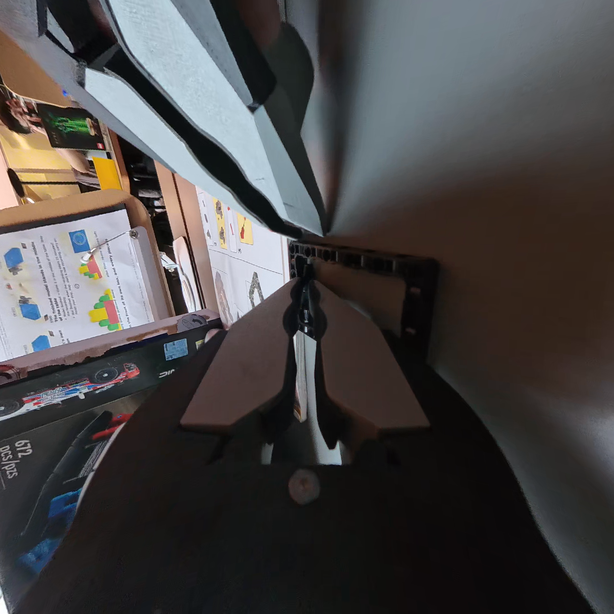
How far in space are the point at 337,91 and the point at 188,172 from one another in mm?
72

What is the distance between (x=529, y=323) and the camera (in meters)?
0.071

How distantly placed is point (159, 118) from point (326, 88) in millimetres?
68

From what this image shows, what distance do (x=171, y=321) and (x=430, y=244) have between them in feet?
1.016

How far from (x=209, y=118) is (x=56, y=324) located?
46.4cm

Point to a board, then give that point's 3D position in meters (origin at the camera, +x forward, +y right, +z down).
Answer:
[66, 282], at (0.381, -0.356, -0.036)

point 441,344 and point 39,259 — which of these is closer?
point 441,344

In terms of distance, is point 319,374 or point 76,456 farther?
point 76,456

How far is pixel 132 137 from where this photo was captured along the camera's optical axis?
4.31 inches

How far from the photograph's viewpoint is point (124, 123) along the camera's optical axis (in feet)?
0.343

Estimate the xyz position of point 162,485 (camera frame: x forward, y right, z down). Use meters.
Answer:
(0.053, -0.030, 0.037)

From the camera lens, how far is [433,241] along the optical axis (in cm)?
8.7

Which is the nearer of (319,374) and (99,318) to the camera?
(319,374)

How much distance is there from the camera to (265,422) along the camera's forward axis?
0.226 feet

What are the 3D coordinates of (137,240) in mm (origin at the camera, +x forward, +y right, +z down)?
(363, -239, -94)

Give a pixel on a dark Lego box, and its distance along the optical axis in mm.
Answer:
(83, 398), 279 mm

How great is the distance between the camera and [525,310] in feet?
0.232

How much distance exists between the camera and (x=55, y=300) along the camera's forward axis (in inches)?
15.05

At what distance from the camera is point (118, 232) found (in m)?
0.375
